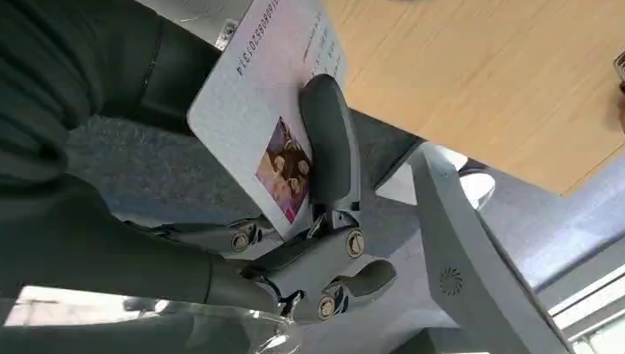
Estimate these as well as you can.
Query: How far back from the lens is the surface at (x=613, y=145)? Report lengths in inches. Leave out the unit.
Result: 18.0
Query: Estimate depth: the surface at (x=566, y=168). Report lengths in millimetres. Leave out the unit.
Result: 466
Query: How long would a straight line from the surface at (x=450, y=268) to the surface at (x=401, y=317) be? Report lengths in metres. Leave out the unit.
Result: 1.773
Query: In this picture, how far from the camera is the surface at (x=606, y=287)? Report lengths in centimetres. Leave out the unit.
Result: 304.2
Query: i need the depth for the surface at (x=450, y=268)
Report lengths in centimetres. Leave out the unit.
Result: 123.4
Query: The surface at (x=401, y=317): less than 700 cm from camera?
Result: yes
